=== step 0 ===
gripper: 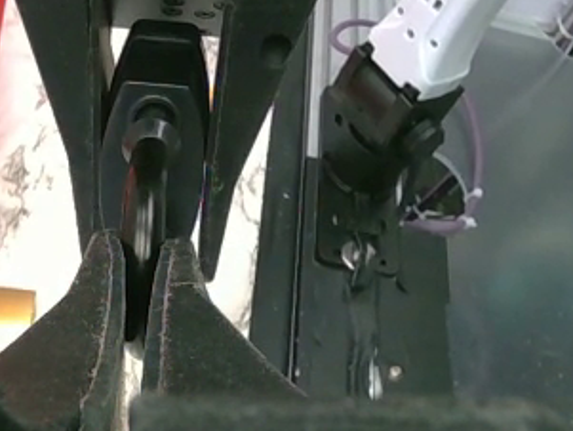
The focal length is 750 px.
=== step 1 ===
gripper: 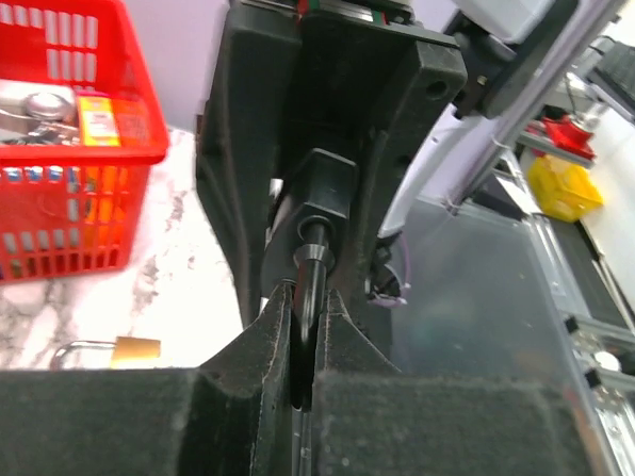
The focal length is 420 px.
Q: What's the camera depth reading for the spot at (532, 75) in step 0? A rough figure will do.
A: Looking through the camera, the spot at (532, 75) in step 0 is about 33 inches away.
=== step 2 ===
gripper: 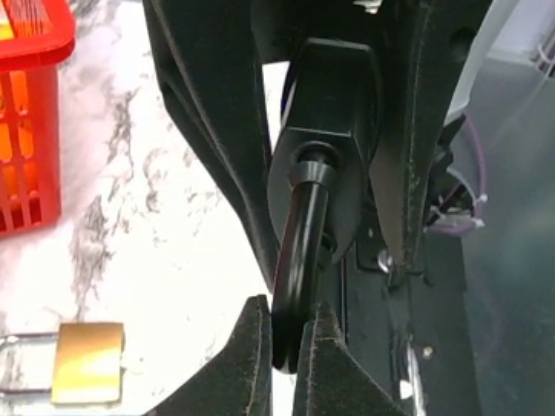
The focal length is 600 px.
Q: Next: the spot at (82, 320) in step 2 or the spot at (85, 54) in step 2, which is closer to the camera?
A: Weighing the spot at (82, 320) in step 2 against the spot at (85, 54) in step 2 for camera distance, the nearer is the spot at (82, 320) in step 2.
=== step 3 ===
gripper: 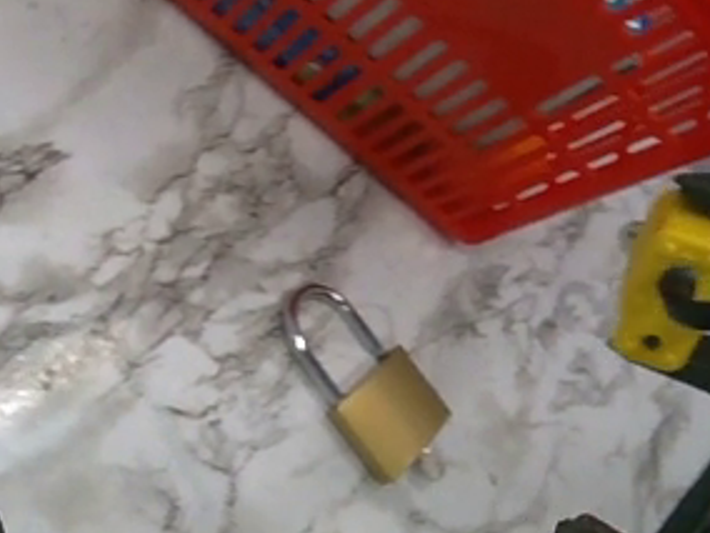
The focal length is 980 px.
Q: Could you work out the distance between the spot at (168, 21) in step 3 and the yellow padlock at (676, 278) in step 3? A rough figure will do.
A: The actual distance between the spot at (168, 21) in step 3 and the yellow padlock at (676, 278) in step 3 is close to 14 inches.
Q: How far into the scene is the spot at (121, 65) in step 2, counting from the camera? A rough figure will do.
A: The depth of the spot at (121, 65) in step 2 is 28 inches.
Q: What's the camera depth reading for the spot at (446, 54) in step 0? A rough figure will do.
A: The scene depth at the spot at (446, 54) in step 0 is 21 inches.
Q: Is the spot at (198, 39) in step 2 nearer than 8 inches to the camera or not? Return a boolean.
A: True
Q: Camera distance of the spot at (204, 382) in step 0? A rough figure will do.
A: Relative to the camera, the spot at (204, 382) in step 0 sits at a depth of 3 inches.
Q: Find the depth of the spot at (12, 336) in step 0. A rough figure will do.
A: Along the camera's viewing axis, the spot at (12, 336) in step 0 is 19 inches out.
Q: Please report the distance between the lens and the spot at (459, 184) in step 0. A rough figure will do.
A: The distance from the camera to the spot at (459, 184) in step 0 comes out to 28 inches.
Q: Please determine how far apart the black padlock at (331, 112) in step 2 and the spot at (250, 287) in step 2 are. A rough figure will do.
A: The spot at (250, 287) in step 2 lies at a distance from the black padlock at (331, 112) in step 2 of about 16 inches.
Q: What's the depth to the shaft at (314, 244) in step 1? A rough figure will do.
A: Along the camera's viewing axis, the shaft at (314, 244) in step 1 is 6 inches out.
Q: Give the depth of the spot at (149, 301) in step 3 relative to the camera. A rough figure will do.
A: In camera coordinates, the spot at (149, 301) in step 3 has a depth of 19 inches.
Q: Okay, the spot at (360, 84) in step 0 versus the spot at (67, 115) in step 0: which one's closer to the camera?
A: Of the two, the spot at (360, 84) in step 0 and the spot at (67, 115) in step 0, the one nearest the camera is the spot at (67, 115) in step 0.
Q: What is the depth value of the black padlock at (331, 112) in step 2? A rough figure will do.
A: Looking through the camera, the black padlock at (331, 112) in step 2 is about 6 inches away.
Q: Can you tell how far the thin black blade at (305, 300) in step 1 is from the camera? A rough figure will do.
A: The picture puts the thin black blade at (305, 300) in step 1 at a depth of 5 inches.
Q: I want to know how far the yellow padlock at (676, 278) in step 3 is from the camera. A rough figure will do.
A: The depth of the yellow padlock at (676, 278) in step 3 is 12 inches.
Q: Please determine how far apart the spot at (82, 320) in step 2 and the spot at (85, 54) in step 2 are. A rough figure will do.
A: distance from the spot at (82, 320) in step 2 to the spot at (85, 54) in step 2 is roughly 13 inches
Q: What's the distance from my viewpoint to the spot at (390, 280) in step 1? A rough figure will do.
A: From where the picture was taken, the spot at (390, 280) in step 1 is about 28 inches away.
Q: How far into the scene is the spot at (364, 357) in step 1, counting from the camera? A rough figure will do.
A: From where the picture was taken, the spot at (364, 357) in step 1 is about 3 inches away.
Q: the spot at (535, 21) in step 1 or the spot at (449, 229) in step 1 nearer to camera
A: For the spot at (535, 21) in step 1 versus the spot at (449, 229) in step 1, closer to the camera is the spot at (535, 21) in step 1.
